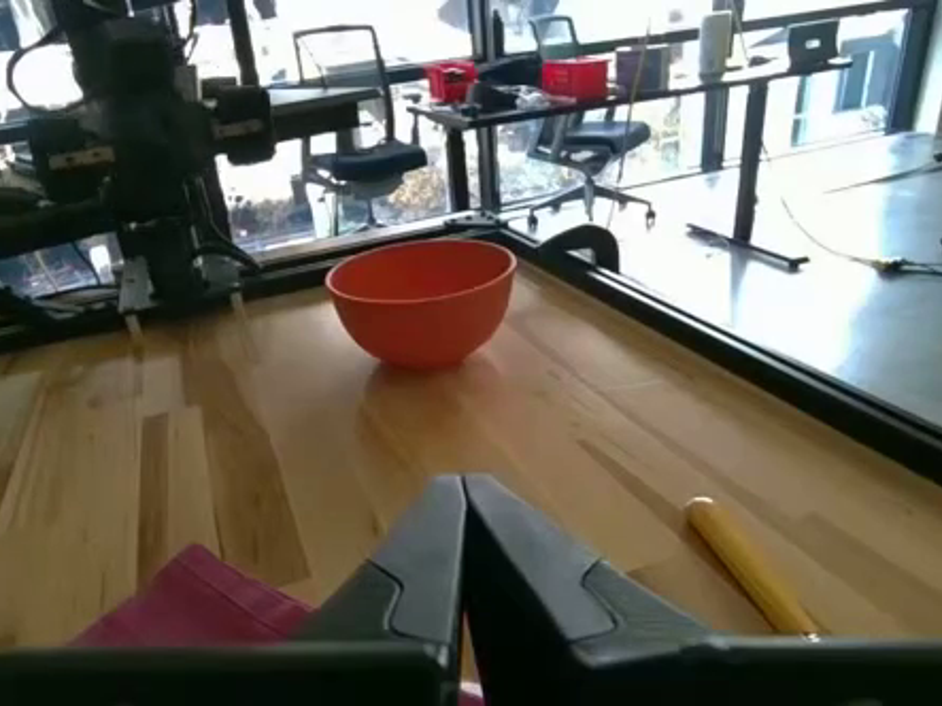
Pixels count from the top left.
(1) Answer false or true: in the wrist camera view, the gripper is to the right of the yellow handle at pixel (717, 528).
Solution: False.
(2) From the camera's view, to which side is the yellow handle displaced from the gripper, left or right?
Solution: Right.
